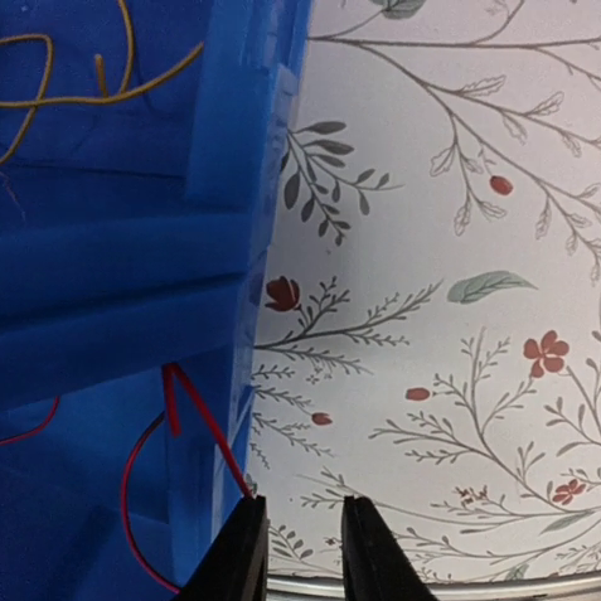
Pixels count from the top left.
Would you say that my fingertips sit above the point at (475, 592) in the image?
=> yes
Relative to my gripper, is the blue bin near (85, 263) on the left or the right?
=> left
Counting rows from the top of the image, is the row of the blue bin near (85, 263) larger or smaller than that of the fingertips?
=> smaller
